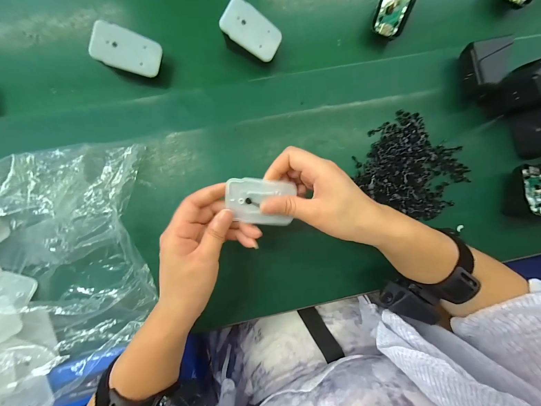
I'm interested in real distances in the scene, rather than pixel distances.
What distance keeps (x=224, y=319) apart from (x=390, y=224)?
0.22 m

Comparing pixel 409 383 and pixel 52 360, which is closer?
pixel 409 383

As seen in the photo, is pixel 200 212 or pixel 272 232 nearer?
pixel 200 212

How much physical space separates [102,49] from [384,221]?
0.34m

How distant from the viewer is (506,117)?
1.028 feet

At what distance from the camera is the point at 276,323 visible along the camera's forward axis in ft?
1.05

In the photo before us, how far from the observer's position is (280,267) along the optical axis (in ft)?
1.02

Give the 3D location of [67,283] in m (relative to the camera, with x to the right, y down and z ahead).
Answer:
(-0.239, 0.094, 0.271)

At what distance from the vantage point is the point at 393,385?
183 mm

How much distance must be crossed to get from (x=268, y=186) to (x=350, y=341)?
0.735 ft

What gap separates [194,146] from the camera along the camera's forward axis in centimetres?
28.7

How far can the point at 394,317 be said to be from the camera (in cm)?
24.1

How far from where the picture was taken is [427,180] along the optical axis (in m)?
0.30

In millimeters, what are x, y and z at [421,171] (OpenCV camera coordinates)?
(199, -41, 303)

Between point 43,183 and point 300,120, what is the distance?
0.32 metres

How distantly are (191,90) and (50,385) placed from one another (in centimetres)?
36.9

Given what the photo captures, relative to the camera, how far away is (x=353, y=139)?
0.30m

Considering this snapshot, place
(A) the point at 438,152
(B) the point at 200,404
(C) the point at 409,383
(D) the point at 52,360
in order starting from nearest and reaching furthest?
1. (C) the point at 409,383
2. (B) the point at 200,404
3. (D) the point at 52,360
4. (A) the point at 438,152

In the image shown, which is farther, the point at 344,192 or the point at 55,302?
the point at 55,302

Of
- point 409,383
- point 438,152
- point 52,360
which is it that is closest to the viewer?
point 409,383

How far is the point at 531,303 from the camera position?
21.3cm

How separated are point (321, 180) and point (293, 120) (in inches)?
4.86

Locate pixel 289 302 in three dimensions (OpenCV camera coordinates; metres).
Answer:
(0.025, 0.131, 0.304)
